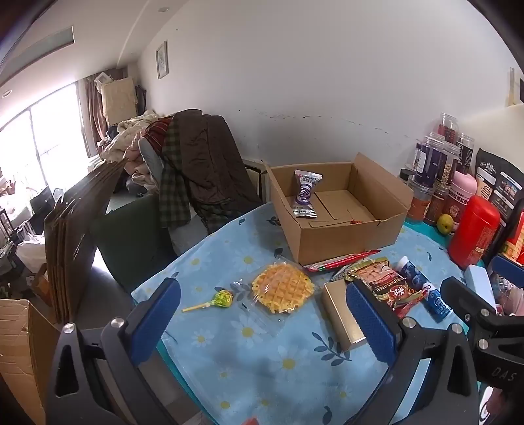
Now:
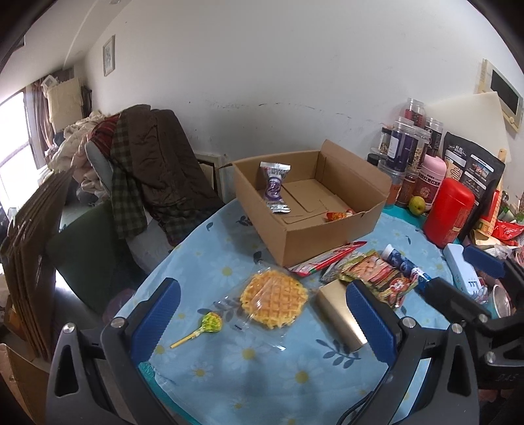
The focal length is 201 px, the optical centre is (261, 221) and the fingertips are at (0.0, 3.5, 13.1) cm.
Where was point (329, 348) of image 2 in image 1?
[322, 343]
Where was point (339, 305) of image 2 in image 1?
[340, 303]
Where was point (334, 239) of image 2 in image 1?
[352, 245]
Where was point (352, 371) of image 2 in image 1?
[338, 370]
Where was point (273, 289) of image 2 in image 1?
[282, 279]
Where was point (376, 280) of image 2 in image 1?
[377, 284]
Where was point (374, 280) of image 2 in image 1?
[375, 283]
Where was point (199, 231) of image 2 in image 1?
[232, 225]
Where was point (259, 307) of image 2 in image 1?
[265, 291]
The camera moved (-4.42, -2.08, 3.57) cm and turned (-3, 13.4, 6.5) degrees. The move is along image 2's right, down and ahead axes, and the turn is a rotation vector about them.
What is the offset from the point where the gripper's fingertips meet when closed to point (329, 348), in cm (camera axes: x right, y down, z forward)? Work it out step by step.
Match in image 1: (322, 343)
Lens distortion: significant, but it mostly cancels in the depth
Corrected for the turn = (322, 343) rotated by (3, -13.4, -6.5) degrees = (284, 319)
Shift in x = 284 - 329 = -45 px
Pixels from centre = 284 - 261 = 23 px
Depth = (focal length * move right - pixels from centre * move ahead) / shift = (201 * (-4.42) - 23 * 3.57) / (-45) = (-888.42 - 82.11) / (-45) = -970.53 / (-45) = 21.6 cm
Right of the camera ≈ 9.0 cm
Down from the camera ≈ 16.9 cm
Offset = (right, down, depth) - fingertips = (9.0, 16.9, 21.6) - (0.0, 3.5, 13.1) = (9.0, 13.4, 8.5) cm
Between the fingers? no
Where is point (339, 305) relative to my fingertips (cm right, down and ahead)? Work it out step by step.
Match in image 1: (340, 303)
Lens distortion: significant, but it mostly cancels in the depth
Corrected for the turn = (340, 303) rotated by (3, -13.4, -6.5) degrees = (296, 280)
Shift in x = 296 - 339 = -43 px
Pixels from centre = 296 - 261 = 35 px
Depth = (focal length * move right - pixels from centre * move ahead) / shift = (201 * (-4.42) - 35 * 3.57) / (-43) = (-888.42 - 124.95) / (-43) = -1013.37 / (-43) = 23.6 cm
Right of the camera ≈ 10.4 cm
Down from the camera ≈ 11.1 cm
Offset = (right, down, depth) - fingertips = (10.4, 11.1, 23.6) - (0.0, 3.5, 13.1) = (10.4, 7.6, 10.5) cm
Between the fingers? no
